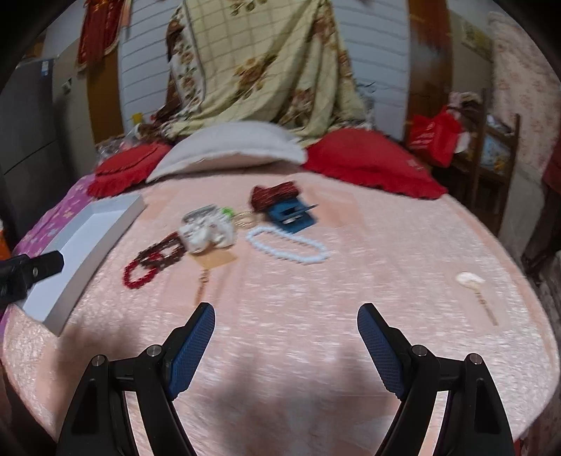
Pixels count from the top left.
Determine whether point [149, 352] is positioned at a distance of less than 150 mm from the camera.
yes

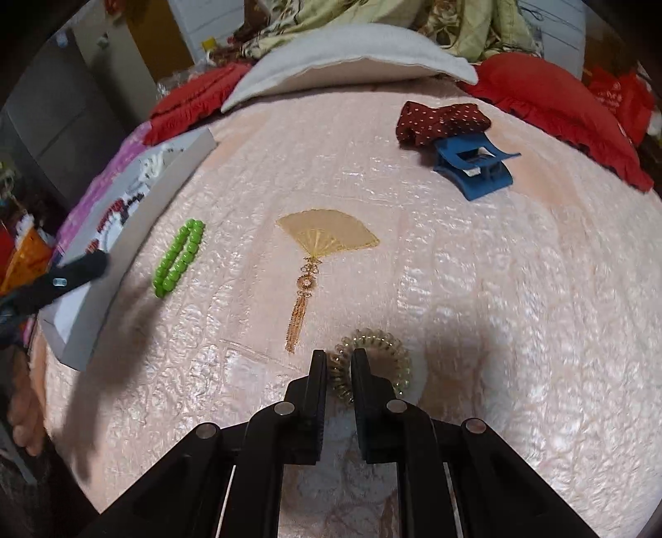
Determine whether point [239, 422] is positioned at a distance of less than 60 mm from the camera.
no

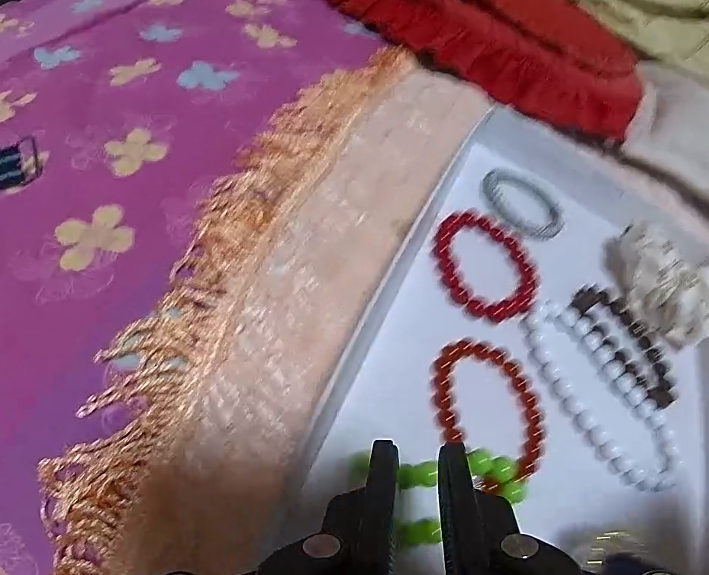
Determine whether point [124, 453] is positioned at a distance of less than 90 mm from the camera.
no

